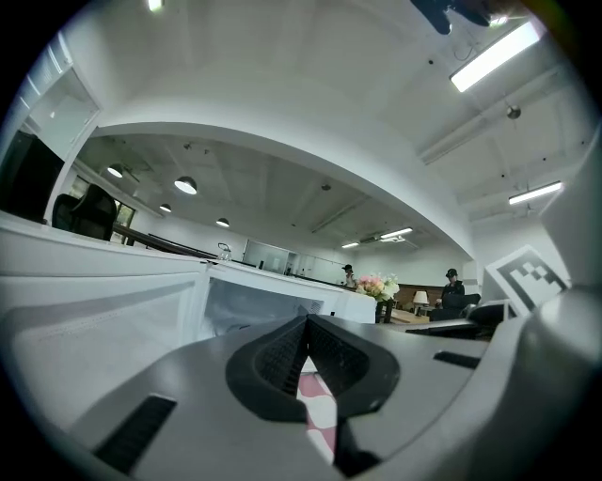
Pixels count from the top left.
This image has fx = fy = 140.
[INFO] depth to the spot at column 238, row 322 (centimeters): 44.6
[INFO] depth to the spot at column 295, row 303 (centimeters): 55.2
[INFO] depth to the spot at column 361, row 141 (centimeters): 154.0
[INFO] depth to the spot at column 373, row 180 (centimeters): 144.4
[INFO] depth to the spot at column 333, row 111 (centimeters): 147.7
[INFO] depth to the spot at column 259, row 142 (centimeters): 121.3
